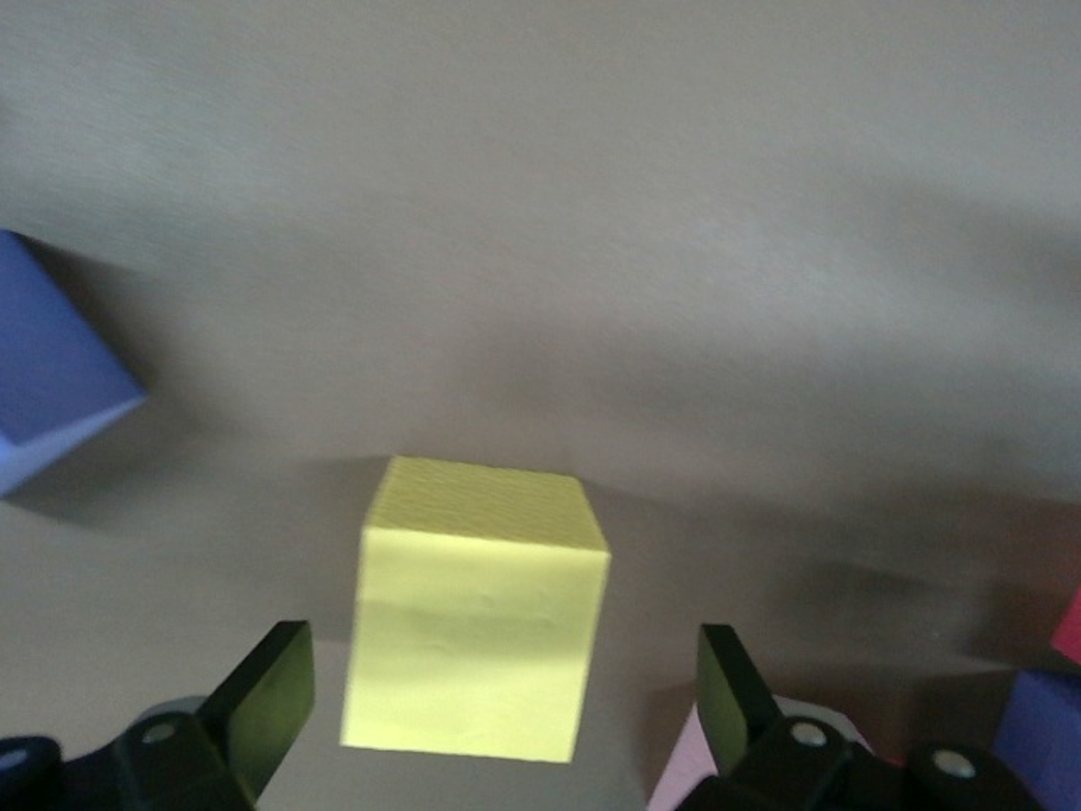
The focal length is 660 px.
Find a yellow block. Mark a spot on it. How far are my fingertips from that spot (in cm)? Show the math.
Where the fingertips would meet: pixel (504, 660), depth ≈ 16.4 cm
Yellow block: pixel (482, 558), depth ≈ 16.0 cm
Ahead = object depth − fingertip depth = 16.0 − 16.4 = -0.4 cm
Right of the fingertips ≈ -0.5 cm
Down from the fingertips ≈ -2.7 cm
Distance = √(ahead² + right² + down²) = √((-0.4)² + (-0.5)² + (-2.7)²) = 2.8 cm
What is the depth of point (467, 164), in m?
0.196
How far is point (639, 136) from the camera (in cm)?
19.9
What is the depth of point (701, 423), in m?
0.221
